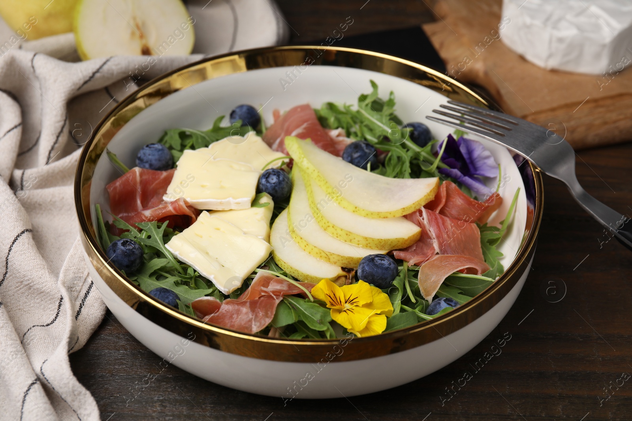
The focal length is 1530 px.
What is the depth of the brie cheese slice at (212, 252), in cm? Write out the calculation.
Endpoints: (173, 236), (240, 287)
True span ≈ 4.4 cm
Span in the image = √((240 - 173)² + (287 - 236)²) = 84 px
Depth = focal length × true span / span in the image = 1530 × 4.4 / 84 = 80.1 cm
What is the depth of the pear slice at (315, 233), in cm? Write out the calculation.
Endpoints: (292, 170), (380, 253)
True span ≈ 6.4 cm
Span in the image = √((380 - 292)² + (253 - 170)²) = 121 px
Depth = focal length × true span / span in the image = 1530 × 6.4 / 121 = 80.9 cm
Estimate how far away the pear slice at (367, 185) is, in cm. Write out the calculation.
Endpoints: (285, 144), (437, 190)
True span ≈ 8.6 cm
Span in the image = √((437 - 285)² + (190 - 144)²) = 159 px
Depth = focal length × true span / span in the image = 1530 × 8.6 / 159 = 82.8 cm
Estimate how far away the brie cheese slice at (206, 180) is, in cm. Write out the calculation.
Endpoints: (174, 174), (254, 195)
True span ≈ 4.5 cm
Span in the image = √((254 - 174)² + (195 - 174)²) = 83 px
Depth = focal length × true span / span in the image = 1530 × 4.5 / 83 = 83.0 cm
